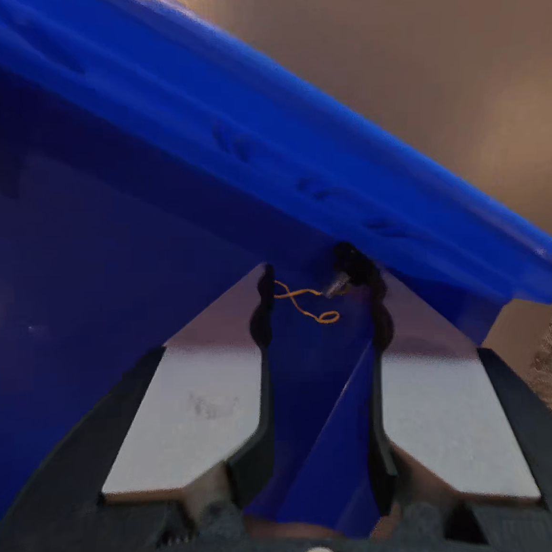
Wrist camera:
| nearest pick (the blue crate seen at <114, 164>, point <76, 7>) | Point <76, 7> |
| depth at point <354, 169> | 0.082m |
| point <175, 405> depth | 0.079m |
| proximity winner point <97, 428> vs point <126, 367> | Point <97, 428> |
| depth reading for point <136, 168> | 0.164m |
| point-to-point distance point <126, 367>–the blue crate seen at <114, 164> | 0.085m |
